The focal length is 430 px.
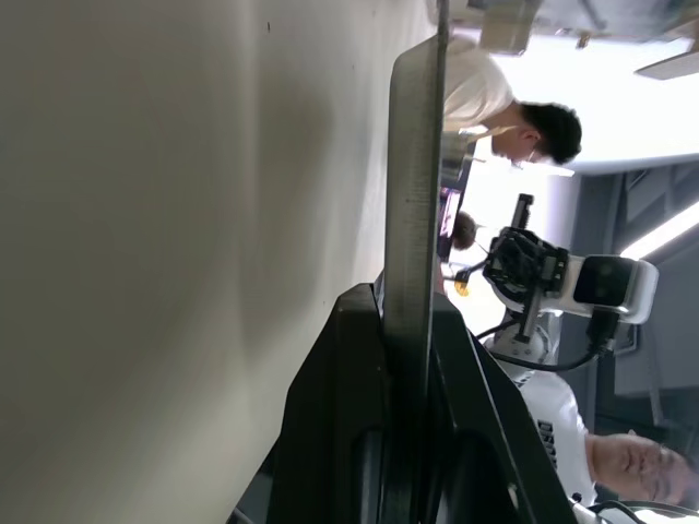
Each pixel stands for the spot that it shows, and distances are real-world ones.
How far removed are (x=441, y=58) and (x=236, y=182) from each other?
0.056 m

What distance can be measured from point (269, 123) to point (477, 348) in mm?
75

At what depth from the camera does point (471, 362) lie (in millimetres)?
63

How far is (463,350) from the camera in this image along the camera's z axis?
0.064m

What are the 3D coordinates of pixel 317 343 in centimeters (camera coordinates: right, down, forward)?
(-0.5, 1.3, 7.0)

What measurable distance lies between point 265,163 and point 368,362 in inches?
2.65

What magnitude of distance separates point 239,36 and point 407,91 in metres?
0.047

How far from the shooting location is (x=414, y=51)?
0.065 metres

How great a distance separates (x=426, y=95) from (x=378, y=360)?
0.040 meters

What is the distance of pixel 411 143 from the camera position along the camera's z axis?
0.064m

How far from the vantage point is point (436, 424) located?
6.0 cm

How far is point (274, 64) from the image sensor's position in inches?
4.17

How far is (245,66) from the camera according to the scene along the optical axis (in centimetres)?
9.4

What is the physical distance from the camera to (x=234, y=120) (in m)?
0.095

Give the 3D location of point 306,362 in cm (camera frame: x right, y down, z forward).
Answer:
(-0.7, 1.6, 6.8)

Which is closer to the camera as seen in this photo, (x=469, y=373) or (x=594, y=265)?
(x=469, y=373)

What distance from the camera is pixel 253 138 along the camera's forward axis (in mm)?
104

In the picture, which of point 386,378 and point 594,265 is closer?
point 386,378

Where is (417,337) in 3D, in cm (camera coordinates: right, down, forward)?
(1.0, 1.1, 6.5)

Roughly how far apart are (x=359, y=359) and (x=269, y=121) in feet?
0.233
